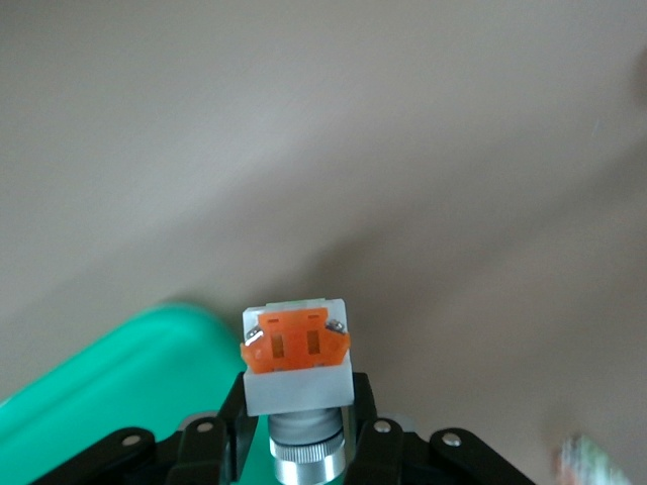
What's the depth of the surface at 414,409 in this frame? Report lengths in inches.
11
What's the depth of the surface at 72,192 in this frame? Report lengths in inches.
9
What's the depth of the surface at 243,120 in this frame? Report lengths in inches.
9
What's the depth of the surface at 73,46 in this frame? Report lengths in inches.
9
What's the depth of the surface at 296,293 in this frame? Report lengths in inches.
10
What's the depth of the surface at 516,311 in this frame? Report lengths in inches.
11
